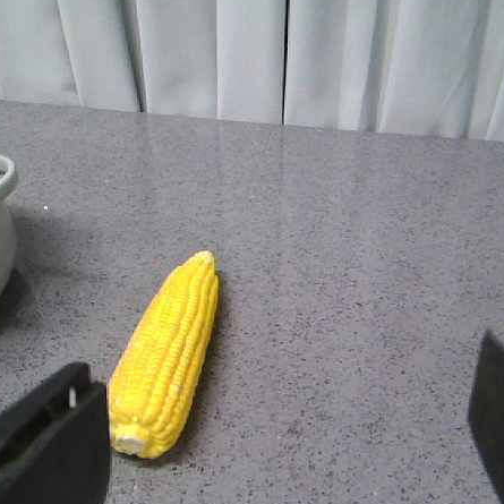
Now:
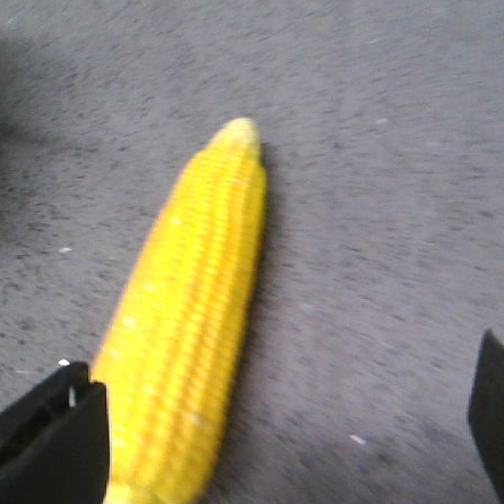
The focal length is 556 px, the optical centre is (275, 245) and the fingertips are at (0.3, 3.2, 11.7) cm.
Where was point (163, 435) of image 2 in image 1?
[159, 393]
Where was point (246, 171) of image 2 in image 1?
[208, 274]
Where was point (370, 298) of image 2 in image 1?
[286, 350]
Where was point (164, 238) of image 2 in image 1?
[157, 304]
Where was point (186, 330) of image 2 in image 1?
[172, 346]
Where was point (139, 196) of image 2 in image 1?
[135, 302]
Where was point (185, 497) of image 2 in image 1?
[168, 436]
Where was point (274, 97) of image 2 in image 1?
[225, 246]
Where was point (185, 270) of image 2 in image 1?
[171, 317]
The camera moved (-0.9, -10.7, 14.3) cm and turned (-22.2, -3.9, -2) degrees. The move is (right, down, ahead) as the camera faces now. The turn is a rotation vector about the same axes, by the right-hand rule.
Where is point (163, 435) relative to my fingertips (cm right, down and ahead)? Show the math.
In image 1: (159, 393)
Lens distortion: small
Without the rotation = (159, 393) rotated by (22.2, 3.9, 2) degrees = (200, 170)
Disparity in y = 170 - 435 = -265 px
Pixels from centre = 170 - 245 = -75 px
Depth = (focal length · move down - pixels from centre · move ahead) / disparity = (556 · (-10.7) - (-75) · 14.3) / (-265) = (-5949.2 - (-1072.5)) / (-265) = -4876.7 / (-265) = 18.4 cm
Right of the camera = (x - centre x) · depth / focal length = (163 - 275) · 18.4 / 556 = -3.7 cm
Down from the camera = (y - centre y) · depth / focal length = (435 - 245) · 18.4 / 556 = 6.3 cm
Offset = (right, down, depth) - fingertips = (-3.7, 6.3, 18.4) - (0.3, 3.2, 11.7) = (-4.0, 3.1, 6.7) cm
Between the fingers? no
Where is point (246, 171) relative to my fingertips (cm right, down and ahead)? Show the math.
In image 1: (208, 274)
Lens distortion: small
Without the rotation = (208, 274) rotated by (22.2, 3.9, 2) degrees = (247, 50)
Disparity in y = 50 - 171 = -121 px
Pixels from centre = 50 - 245 = -195 px
Depth = (focal length · move down - pixels from centre · move ahead) / disparity = (556 · (-10.7) - (-195) · 14.3) / (-121) = (-5949.2 - (-2788.5)) / (-121) = -3160.7 / (-121) = 26.1 cm
Right of the camera = (x - centre x) · depth / focal length = (246 - 275) · 26.1 / 556 = -1.4 cm
Down from the camera = (y - centre y) · depth / focal length = (171 - 245) · 26.1 / 556 = -3.5 cm
Offset = (right, down, depth) - fingertips = (-1.4, -3.5, 26.1) - (0.3, 3.2, 11.7) = (-1.7, -6.7, 14.4) cm
Between the fingers? no
